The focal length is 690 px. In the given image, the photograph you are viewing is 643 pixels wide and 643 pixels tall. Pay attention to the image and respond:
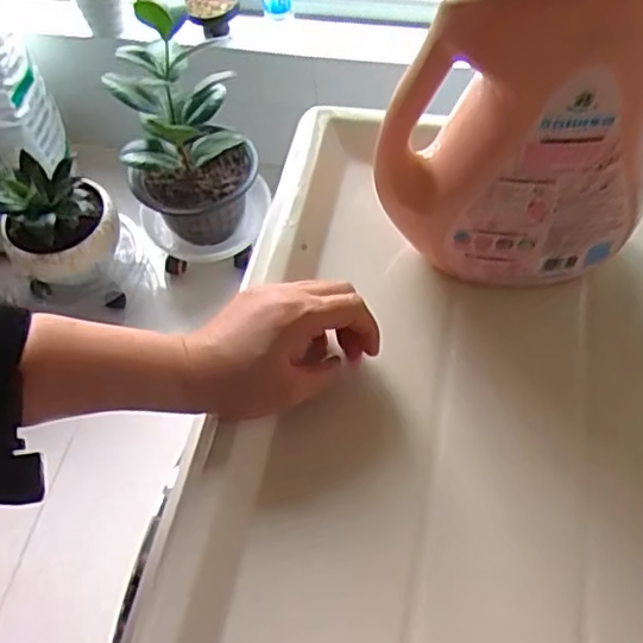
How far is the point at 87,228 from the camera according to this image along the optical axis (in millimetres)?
1406

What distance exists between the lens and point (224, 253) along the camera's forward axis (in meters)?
1.612

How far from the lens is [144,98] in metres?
1.383

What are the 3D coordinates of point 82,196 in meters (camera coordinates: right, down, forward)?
(-0.505, -0.264, 1.480)

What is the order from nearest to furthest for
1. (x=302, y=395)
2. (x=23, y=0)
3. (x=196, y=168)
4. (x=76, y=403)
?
(x=76, y=403) < (x=302, y=395) < (x=196, y=168) < (x=23, y=0)

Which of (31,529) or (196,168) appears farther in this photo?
(196,168)

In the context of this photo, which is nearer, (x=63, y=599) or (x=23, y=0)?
(x=63, y=599)

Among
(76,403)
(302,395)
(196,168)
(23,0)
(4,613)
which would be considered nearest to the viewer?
(76,403)

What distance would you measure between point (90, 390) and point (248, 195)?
115.5cm

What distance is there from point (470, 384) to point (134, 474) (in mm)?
1036

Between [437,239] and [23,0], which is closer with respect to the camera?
[437,239]

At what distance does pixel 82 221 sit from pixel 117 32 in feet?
1.473

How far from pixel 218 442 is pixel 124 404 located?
0.062m

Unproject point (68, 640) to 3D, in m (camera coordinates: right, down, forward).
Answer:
(-0.465, 0.585, 1.283)

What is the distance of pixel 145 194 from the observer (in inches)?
57.35

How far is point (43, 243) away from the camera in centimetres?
141.7

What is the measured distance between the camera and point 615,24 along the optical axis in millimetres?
334

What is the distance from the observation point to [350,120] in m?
0.599

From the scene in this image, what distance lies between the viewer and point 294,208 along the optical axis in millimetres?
567

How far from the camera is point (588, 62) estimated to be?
1.143 feet

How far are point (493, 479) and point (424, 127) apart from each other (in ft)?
0.970

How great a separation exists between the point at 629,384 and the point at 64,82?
5.891 feet

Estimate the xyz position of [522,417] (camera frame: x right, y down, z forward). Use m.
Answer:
(0.133, 0.064, 0.457)
